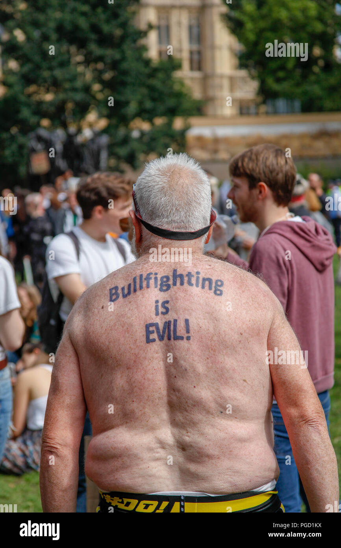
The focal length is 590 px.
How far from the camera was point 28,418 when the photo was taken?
487 centimetres

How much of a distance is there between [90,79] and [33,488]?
90.5 ft

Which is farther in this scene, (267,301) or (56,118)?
(56,118)

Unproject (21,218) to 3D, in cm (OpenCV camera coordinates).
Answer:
(-297, -111, 1184)

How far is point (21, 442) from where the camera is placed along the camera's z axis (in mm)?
4770

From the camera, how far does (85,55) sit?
98.9 feet

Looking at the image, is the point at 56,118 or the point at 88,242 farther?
the point at 56,118

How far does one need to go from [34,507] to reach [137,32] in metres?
29.9

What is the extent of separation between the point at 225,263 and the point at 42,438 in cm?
78

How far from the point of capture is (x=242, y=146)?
3412cm

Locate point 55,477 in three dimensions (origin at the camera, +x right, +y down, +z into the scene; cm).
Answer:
(-35, 61, 179)

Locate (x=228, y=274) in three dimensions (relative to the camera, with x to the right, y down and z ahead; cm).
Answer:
(17, 0, 178)

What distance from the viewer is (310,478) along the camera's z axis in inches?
70.5

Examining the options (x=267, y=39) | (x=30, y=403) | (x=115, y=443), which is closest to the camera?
(x=115, y=443)

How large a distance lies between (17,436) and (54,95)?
26422mm

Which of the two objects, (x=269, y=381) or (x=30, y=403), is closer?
(x=269, y=381)

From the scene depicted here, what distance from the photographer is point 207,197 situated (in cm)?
180

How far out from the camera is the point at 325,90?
3584 centimetres

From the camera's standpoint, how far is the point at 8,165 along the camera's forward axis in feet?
96.1

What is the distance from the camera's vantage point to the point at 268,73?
37.4 meters

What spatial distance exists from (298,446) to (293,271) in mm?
1023

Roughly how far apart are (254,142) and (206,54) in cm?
2687

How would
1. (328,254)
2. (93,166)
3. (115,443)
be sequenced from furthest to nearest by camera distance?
(93,166) → (328,254) → (115,443)
